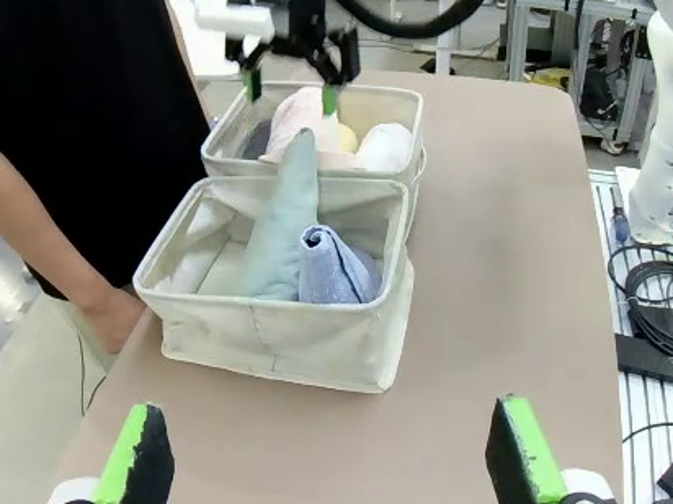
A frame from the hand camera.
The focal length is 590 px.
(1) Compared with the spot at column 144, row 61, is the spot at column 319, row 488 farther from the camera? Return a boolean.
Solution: false
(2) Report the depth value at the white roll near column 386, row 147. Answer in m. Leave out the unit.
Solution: 0.83
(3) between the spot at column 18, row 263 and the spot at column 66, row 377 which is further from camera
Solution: spot at column 18, row 263
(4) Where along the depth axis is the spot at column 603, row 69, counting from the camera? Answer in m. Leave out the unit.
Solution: 2.50
